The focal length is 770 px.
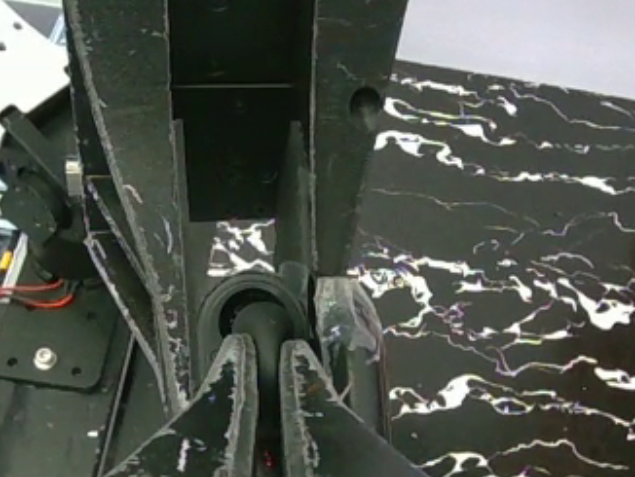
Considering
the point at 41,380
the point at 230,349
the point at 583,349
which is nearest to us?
the point at 230,349

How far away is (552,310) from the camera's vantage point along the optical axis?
55.5cm

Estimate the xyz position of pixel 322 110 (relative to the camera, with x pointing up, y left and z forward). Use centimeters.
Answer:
(2.8, -0.1, 17.0)

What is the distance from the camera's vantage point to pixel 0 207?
43.1 cm

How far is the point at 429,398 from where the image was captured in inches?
19.69

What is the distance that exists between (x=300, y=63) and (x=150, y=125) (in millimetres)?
39

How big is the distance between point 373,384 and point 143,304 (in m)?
0.072

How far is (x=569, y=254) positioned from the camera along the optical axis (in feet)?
1.931

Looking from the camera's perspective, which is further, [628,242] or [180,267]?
[628,242]

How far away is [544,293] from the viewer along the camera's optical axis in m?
0.564

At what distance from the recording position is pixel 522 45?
2.334 feet

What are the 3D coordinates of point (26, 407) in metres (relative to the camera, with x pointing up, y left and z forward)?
(-0.103, 0.176, 0.451)

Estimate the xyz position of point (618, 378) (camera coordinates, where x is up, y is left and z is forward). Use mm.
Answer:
(-96, -206, 530)

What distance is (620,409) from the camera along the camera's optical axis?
0.517m

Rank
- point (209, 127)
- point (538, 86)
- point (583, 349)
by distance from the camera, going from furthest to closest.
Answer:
point (538, 86) > point (583, 349) > point (209, 127)

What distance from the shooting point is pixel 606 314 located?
56.1 centimetres

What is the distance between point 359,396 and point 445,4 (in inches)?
24.00

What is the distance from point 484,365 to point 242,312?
388 mm

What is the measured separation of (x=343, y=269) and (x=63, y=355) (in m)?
0.344

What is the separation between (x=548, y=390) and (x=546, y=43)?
346 millimetres

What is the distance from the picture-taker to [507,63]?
706mm

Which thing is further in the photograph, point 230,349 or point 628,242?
point 628,242
